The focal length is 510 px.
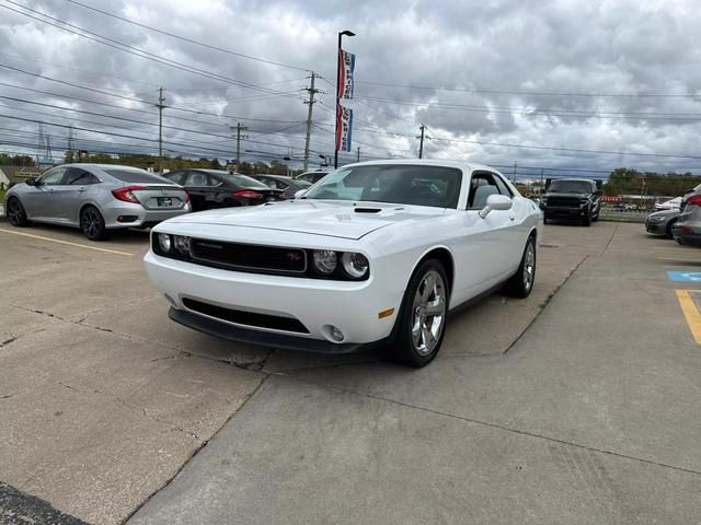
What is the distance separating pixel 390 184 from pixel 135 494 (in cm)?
305

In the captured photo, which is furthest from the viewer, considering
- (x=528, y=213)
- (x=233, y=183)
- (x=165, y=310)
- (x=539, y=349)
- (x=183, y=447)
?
(x=233, y=183)

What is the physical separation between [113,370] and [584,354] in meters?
3.32

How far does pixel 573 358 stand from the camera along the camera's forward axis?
12.2 ft

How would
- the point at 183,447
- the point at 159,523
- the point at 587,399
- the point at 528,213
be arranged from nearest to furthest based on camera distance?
the point at 159,523, the point at 183,447, the point at 587,399, the point at 528,213

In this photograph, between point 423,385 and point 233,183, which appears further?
point 233,183

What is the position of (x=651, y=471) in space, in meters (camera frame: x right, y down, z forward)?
(1.35, 0.94, 2.28)

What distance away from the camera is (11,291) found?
5.14 meters

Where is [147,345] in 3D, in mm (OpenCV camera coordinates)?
(-1511, 615, 3773)

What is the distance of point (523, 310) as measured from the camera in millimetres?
5141

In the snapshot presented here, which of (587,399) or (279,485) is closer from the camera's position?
(279,485)

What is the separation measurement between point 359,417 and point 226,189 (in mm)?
8966

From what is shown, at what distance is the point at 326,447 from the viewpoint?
2.46 m

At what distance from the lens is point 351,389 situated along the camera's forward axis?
3.10 metres

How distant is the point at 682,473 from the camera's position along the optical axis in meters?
2.27

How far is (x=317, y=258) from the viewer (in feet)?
9.23

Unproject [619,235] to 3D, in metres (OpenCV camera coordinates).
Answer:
(7.87, -0.79, 14.85)

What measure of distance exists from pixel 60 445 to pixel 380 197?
112 inches

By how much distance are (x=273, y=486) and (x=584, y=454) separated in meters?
1.47

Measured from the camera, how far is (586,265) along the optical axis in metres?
8.45

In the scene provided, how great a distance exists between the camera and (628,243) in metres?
12.5

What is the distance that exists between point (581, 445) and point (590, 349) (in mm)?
1593
